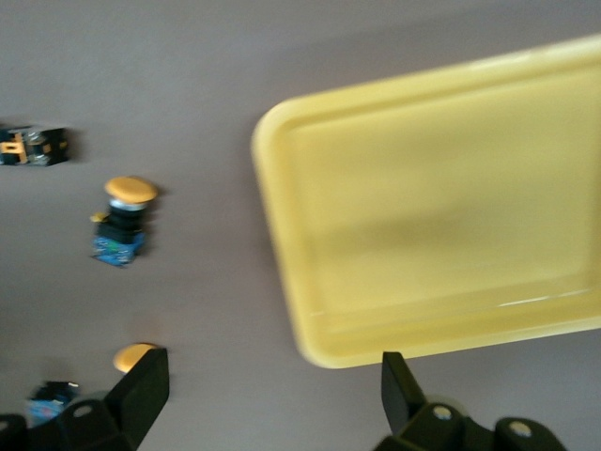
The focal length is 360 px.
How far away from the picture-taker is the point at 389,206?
344 millimetres

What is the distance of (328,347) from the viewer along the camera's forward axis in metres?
0.38

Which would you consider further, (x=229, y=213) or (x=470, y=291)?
(x=470, y=291)

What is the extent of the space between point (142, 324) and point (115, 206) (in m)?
0.14

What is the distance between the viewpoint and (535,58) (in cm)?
28.9

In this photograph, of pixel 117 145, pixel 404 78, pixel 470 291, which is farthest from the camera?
pixel 470 291

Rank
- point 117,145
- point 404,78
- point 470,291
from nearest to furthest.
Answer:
point 404,78, point 117,145, point 470,291

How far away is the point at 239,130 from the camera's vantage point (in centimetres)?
32.3

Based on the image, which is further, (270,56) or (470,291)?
(470,291)

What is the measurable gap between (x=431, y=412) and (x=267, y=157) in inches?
9.52

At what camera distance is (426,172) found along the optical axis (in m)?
0.33

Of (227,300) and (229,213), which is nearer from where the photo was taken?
(229,213)

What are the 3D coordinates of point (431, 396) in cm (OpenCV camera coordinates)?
(14.5, 19.1, 40.7)

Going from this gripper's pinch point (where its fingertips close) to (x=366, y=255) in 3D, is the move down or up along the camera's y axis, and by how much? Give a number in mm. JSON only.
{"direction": "up", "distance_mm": 32}

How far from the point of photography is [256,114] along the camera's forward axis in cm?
31.8

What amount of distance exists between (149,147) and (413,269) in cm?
27.8

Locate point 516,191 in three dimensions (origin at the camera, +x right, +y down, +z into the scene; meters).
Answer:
(0.201, -0.034, 0.338)

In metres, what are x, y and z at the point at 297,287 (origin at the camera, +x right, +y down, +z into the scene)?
(-0.005, 0.057, 0.348)

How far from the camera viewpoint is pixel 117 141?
0.33 m

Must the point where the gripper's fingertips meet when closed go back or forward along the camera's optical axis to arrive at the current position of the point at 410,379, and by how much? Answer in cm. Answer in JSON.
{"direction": "back", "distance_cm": 4.0}

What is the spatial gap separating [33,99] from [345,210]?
0.29 m

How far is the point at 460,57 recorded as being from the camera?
301mm

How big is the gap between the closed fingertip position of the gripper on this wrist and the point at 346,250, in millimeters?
206

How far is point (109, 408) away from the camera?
0.11 m

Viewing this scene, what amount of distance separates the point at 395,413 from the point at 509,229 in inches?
11.35

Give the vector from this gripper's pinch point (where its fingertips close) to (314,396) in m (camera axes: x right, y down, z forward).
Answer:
(0.024, 0.136, 0.256)

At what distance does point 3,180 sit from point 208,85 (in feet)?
0.71
